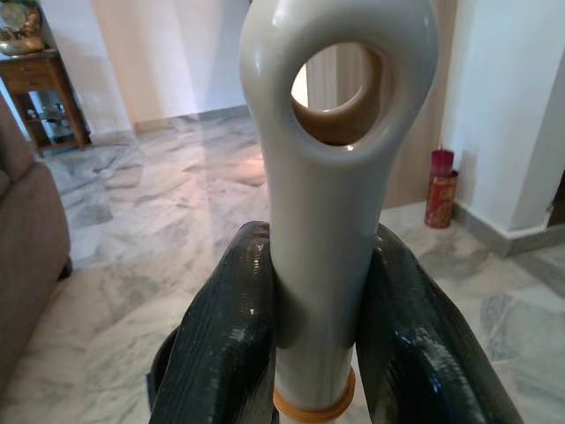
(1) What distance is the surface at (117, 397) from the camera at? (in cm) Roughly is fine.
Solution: 93 cm.
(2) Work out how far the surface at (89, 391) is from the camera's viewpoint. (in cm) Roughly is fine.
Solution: 95 cm.
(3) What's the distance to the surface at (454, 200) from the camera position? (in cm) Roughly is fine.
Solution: 143 cm.
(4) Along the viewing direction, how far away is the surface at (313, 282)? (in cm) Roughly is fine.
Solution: 7 cm.
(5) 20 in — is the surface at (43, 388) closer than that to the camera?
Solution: No.
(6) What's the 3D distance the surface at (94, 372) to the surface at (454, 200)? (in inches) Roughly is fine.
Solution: 54 in.
